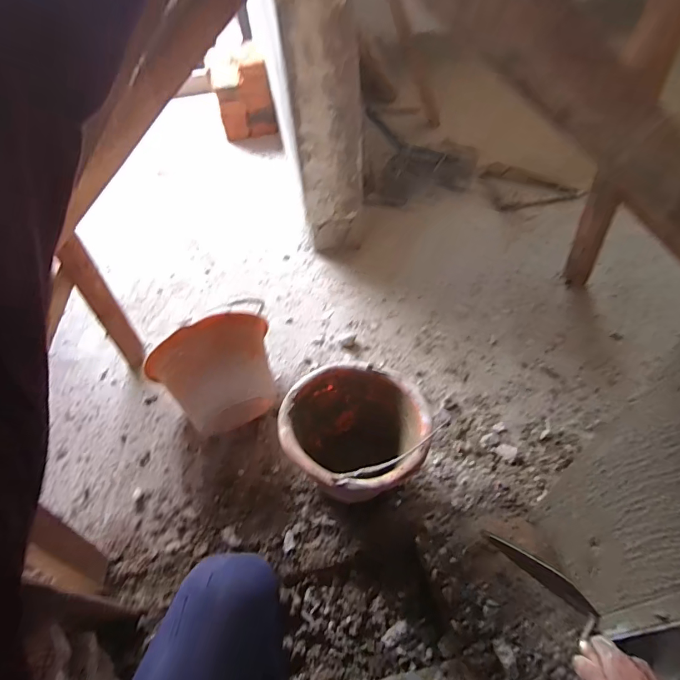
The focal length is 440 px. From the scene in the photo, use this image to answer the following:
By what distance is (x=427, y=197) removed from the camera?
4.545 ft

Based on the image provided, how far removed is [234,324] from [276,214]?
0.69m

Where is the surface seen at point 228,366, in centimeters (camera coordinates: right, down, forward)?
(-20.0, 4.8, 79.5)

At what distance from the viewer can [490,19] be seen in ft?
1.02

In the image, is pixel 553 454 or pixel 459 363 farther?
pixel 459 363

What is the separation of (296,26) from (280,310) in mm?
596

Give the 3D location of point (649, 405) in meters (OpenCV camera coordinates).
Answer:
(0.321, 0.068, 0.455)

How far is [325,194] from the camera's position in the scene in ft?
3.66

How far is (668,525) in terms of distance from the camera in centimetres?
47.3

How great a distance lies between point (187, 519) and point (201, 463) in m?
0.11

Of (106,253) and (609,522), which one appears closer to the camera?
(609,522)

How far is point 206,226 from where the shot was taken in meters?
1.38

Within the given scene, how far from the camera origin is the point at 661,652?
0.56m

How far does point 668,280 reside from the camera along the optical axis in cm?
102.2

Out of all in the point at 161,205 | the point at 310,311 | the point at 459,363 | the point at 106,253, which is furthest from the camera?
the point at 161,205

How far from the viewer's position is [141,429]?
93.6 cm

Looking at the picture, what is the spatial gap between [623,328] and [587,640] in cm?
69.9

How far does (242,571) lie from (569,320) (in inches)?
35.50

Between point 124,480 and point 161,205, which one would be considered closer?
point 124,480

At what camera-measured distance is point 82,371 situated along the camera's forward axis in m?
1.04

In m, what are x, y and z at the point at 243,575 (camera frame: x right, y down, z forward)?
(-0.103, 0.252, 0.469)

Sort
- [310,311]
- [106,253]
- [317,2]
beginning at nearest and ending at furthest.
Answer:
[317,2] < [310,311] < [106,253]

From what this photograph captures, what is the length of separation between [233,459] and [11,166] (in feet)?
2.54
